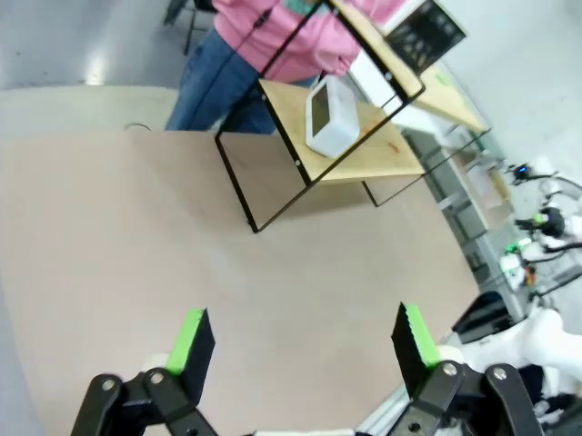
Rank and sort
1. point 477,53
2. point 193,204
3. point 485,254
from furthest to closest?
1. point 477,53
2. point 485,254
3. point 193,204

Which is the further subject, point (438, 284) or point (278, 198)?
point (438, 284)

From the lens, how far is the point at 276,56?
0.468 metres

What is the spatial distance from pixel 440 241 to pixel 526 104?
305.1 centimetres

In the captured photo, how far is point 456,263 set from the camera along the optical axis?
0.991 m

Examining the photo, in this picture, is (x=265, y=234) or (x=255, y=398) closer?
(x=255, y=398)

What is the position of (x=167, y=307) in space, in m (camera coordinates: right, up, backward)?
(-0.167, -0.114, -0.413)

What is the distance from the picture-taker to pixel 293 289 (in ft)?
1.818

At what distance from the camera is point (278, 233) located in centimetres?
59.5

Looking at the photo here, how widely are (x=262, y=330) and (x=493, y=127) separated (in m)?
3.716

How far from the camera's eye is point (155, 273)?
42.3cm

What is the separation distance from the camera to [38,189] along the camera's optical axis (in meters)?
0.362

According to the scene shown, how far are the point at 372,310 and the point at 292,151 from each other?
369mm

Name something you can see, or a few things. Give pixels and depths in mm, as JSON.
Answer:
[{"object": "shelf", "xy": [364, 159], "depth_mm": 576}]

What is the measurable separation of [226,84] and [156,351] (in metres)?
0.710

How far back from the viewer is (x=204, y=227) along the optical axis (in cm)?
50.7

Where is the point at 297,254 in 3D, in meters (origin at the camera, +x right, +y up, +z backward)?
(0.011, -0.059, -0.599)

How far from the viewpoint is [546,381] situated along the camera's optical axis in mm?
1589
